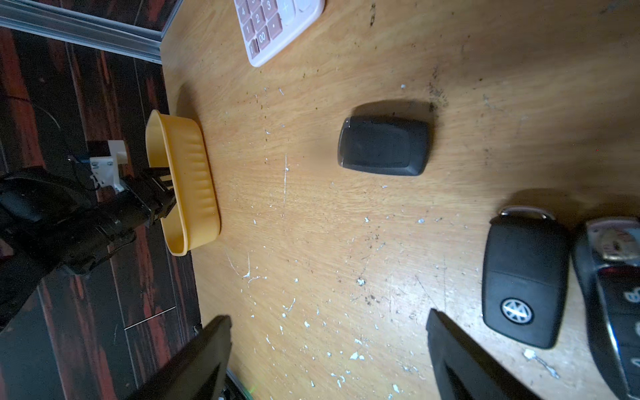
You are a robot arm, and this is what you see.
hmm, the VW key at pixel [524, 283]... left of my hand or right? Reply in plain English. Relative to my fingers, the VW key at pixel [524, 283] is on my right.
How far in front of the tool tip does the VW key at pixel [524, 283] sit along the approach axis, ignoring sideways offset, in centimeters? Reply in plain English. Along where the gripper points, the separation between its tips and the VW key at pixel [524, 283] is 2.1 cm.
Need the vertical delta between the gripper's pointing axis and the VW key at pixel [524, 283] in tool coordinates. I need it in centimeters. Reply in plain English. The TCP, moving up or down in the tool frame to center on the VW key at pixel [524, 283], needs to go 0.1 cm up.
